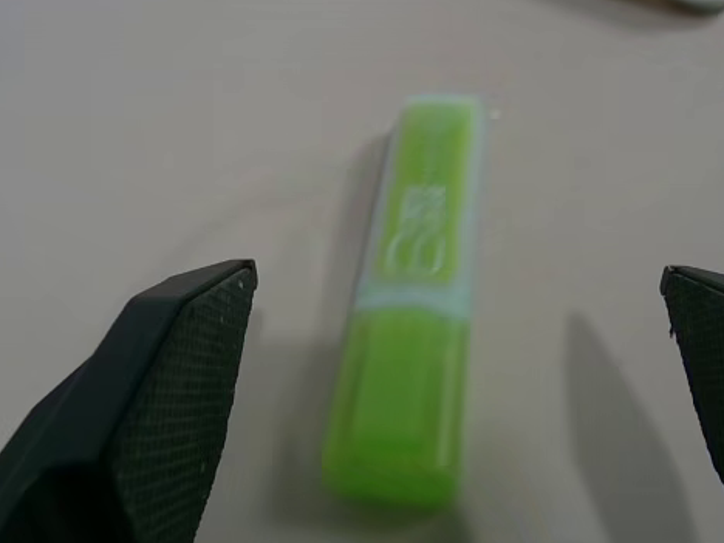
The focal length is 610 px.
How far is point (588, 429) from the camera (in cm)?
11.5
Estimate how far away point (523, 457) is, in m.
0.112
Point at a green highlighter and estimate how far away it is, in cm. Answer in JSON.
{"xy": [395, 432], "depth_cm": 9.9}
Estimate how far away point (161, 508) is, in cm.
6.6
